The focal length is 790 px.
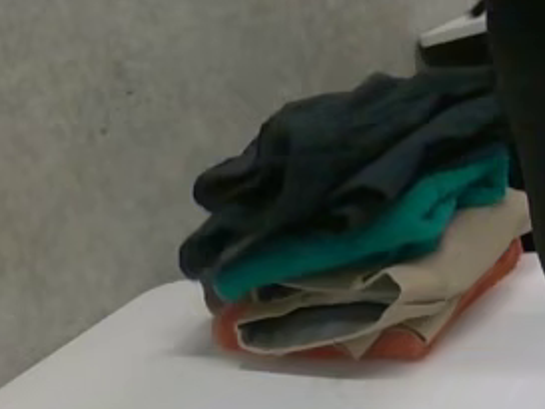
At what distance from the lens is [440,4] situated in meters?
1.907

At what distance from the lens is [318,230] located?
0.592m

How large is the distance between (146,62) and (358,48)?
0.612 m

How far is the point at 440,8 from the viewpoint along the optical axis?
1.904 meters

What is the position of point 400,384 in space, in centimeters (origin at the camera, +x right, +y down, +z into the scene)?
(9.0, 12.8, 56.9)

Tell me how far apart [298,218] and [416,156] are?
0.096m

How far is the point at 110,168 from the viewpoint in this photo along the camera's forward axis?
0.961 meters

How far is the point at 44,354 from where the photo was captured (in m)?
0.847

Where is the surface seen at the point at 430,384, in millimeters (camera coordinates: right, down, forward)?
(108, 125, 559)

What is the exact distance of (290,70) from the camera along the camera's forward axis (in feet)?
4.363

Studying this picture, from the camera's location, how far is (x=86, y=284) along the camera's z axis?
90.9 cm

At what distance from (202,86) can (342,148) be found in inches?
22.46

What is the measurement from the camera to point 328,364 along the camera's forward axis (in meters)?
0.630

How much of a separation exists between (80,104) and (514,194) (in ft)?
1.698

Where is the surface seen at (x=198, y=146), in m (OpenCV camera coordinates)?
(-0.106, -0.081, 1.108)

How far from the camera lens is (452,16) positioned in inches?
77.12

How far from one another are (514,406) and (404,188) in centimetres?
16.1
